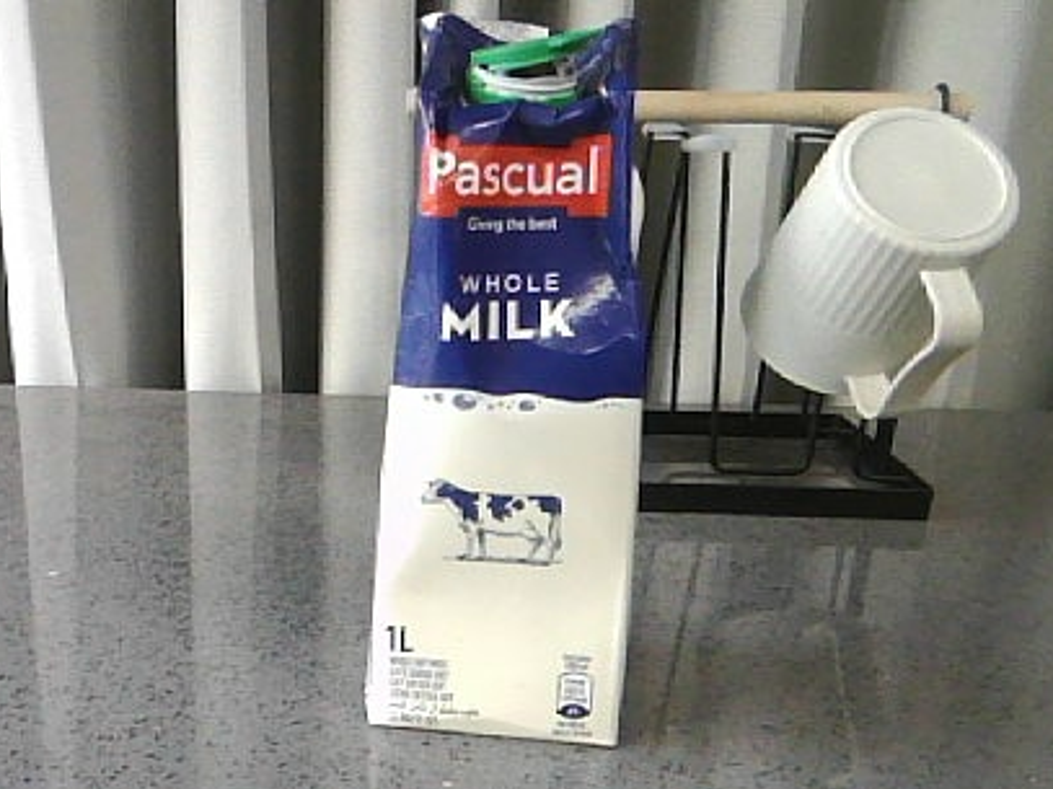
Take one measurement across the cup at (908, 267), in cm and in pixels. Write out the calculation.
Real span: about 8.4 cm
Opposite edges: (794, 205), (980, 307)
Span in the image = sqrt((980 - 794)^2 + (307 - 205)^2) = 212 px
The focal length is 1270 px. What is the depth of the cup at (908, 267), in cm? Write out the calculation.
Depth = focal length * real span / span in the image = 1270 * 8.4 / 212 = 50.3 cm
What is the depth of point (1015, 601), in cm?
48.1
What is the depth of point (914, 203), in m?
0.488
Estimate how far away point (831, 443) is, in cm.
64.1
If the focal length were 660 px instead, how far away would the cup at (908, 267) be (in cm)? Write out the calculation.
Depth = focal length * real span / span in the image = 660 * 8.4 / 212 = 26.2 cm
